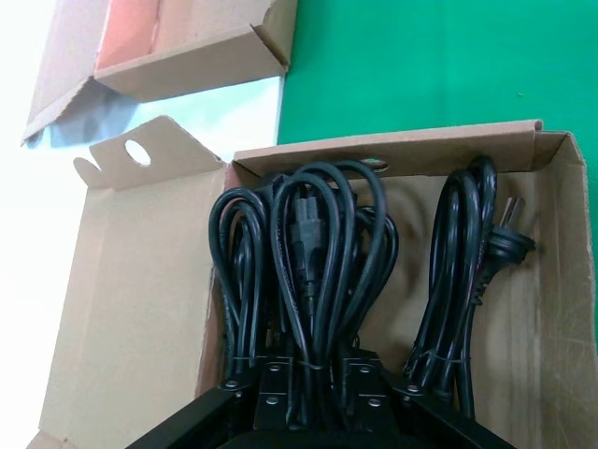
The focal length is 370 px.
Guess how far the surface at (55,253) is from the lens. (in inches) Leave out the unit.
15.0
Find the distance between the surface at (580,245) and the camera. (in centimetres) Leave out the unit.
16.1
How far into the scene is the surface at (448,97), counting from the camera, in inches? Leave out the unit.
9.4
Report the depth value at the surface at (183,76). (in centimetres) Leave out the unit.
31.3
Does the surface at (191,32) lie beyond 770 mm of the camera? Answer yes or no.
No.
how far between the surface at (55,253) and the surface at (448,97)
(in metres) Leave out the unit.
0.398
